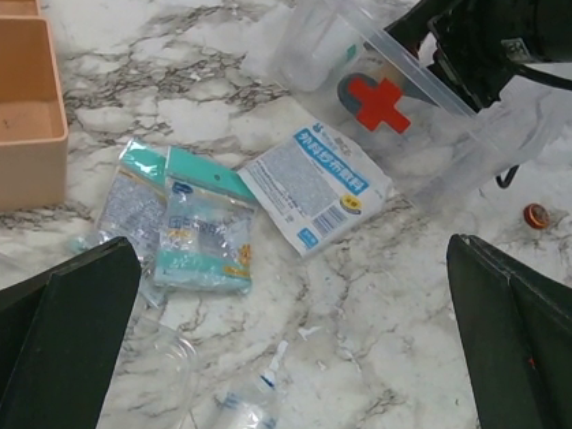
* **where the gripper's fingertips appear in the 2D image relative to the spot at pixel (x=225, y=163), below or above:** below
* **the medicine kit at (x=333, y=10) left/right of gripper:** right
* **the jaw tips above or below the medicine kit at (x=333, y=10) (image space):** below
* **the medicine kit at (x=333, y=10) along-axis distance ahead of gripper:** 10 inches
